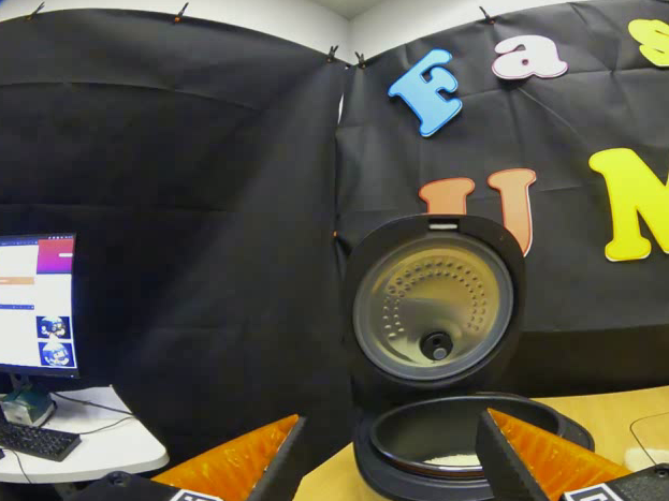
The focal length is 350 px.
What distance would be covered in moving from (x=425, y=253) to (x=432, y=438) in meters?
0.250

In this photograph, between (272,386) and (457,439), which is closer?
(457,439)

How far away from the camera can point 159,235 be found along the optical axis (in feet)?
2.649

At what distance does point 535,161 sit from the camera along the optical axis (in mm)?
705

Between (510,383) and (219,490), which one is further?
(510,383)

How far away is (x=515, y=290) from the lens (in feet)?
1.168

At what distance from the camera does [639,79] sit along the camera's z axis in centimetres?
47.8

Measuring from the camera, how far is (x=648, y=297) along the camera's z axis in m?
0.476

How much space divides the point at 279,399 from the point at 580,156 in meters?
1.058

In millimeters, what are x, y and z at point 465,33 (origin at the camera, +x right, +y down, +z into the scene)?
(385, -842, 861)

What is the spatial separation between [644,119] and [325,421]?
4.102 ft

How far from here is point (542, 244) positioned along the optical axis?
0.669 m

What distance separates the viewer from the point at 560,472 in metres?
0.068

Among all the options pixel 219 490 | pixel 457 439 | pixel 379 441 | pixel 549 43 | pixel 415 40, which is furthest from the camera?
pixel 415 40

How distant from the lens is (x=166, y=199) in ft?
2.677

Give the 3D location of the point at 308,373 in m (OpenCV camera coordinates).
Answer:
(-0.083, 0.391, 0.902)

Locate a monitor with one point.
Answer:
(4, 303)

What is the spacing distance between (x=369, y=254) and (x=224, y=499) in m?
0.298
